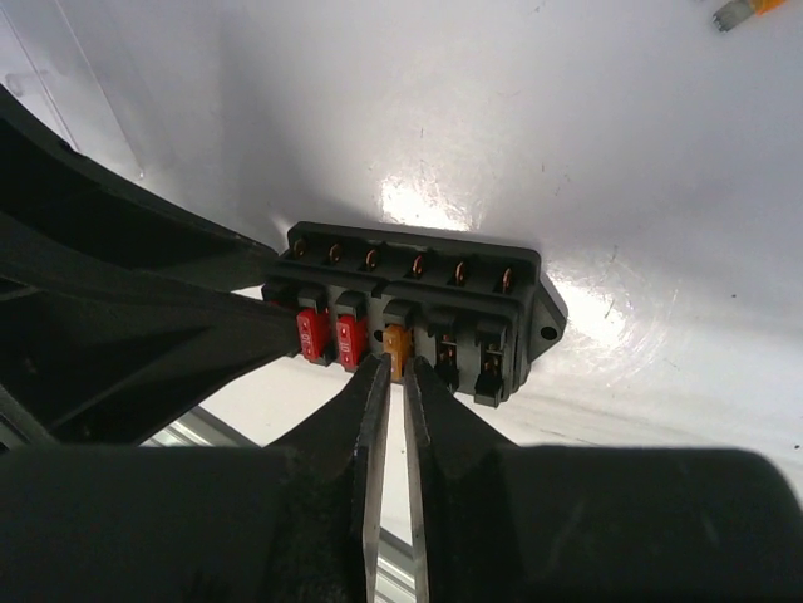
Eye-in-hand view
Based on the photo, the length of the fuse box at (461, 304) is estimated at 108 millimetres.
The fuse box at (461, 304) is roughly 50 millimetres across.
The estimated depth of the small orange fuse at (397, 339) from the camera is 158 millimetres.
The depth of the fuse box at (461, 304) is 150 millimetres.
